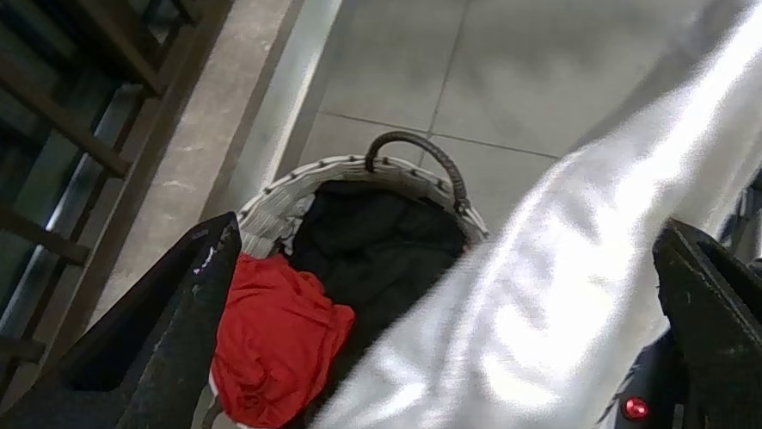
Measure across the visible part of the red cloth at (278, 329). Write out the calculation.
Physical size ≈ 19.4 cm
Endpoints: (234, 422), (306, 271)
Size in pixels = √((306 − 234)² + (422 − 271)²) = 167 px
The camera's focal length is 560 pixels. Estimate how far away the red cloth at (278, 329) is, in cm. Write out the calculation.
Depth = focal length × physical size / size in pixels = 560 × 19.4 / 167 = 65.1 cm
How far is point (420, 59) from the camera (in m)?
1.152
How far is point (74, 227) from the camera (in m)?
0.748
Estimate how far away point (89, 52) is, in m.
0.732
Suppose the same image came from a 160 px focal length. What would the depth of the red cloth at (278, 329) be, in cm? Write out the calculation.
Depth = focal length × physical size / size in pixels = 160 × 19.4 / 167 = 18.6 cm
